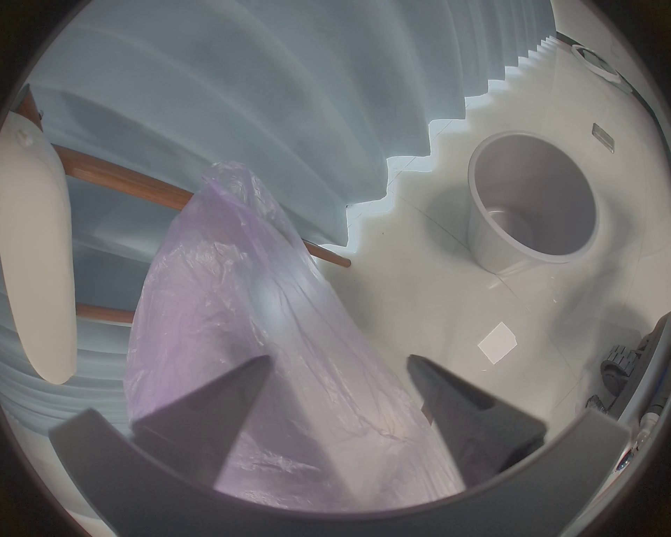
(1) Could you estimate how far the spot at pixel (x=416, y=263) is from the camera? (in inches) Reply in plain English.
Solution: The z-distance from the camera to the spot at pixel (x=416, y=263) is 18.2 in.
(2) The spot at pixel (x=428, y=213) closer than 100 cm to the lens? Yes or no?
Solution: Yes
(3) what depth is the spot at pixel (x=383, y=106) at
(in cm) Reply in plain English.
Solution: The spot at pixel (x=383, y=106) appears at a camera distance of 40.9 cm.
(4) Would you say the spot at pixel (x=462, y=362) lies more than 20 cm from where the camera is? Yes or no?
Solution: Yes
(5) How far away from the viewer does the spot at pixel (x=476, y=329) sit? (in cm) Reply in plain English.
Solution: Along the camera's viewing axis, the spot at pixel (x=476, y=329) is 36.9 cm out.
